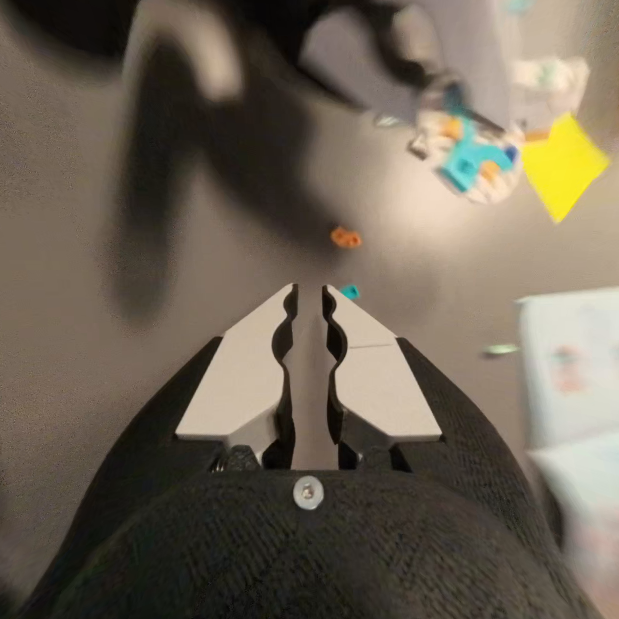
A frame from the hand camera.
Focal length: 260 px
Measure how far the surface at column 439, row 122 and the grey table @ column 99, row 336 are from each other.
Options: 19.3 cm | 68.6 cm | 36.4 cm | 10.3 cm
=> 19.3 cm
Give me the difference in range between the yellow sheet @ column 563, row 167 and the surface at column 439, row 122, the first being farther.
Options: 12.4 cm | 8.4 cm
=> 12.4 cm
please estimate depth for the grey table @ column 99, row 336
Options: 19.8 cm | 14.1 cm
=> 14.1 cm
